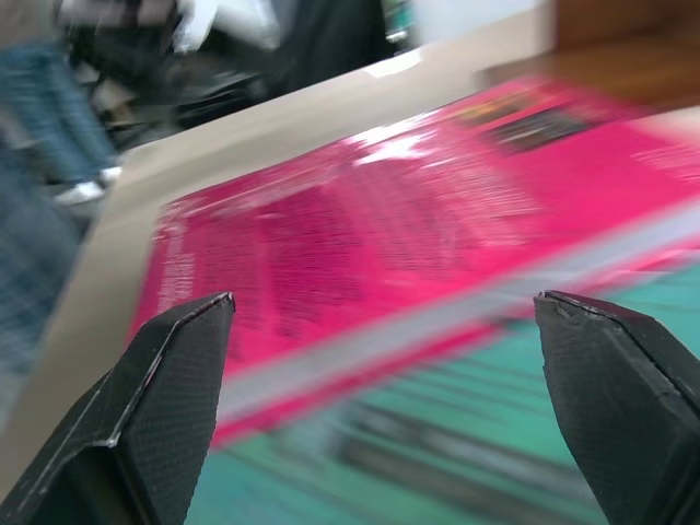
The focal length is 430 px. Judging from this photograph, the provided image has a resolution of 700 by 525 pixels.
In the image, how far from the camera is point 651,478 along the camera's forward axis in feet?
0.20

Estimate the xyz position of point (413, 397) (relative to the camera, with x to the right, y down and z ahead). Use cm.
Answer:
(2.6, 5.0, 16.0)

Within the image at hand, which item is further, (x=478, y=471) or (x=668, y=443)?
(x=478, y=471)

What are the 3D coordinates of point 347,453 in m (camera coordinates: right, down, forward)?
(0.001, 0.068, 0.152)

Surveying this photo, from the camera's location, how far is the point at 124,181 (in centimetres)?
54.2

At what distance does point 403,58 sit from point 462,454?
1.917 feet

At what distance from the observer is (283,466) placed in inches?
6.04

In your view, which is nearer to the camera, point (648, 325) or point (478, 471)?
point (648, 325)

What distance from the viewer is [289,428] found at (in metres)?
0.16

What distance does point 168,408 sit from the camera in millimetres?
68

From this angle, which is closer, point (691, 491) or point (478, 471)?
point (691, 491)

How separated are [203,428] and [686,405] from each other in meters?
0.08

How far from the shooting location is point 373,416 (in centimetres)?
15.9

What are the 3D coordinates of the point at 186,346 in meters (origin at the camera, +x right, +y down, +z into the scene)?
(-0.028, 0.015, 0.076)

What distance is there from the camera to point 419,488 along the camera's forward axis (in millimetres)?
136

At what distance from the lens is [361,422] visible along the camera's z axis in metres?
0.16

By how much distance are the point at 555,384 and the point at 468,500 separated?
0.193ft

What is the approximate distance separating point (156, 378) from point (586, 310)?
0.251 ft

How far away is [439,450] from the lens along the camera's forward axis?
143mm

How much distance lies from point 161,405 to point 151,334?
0.043 ft
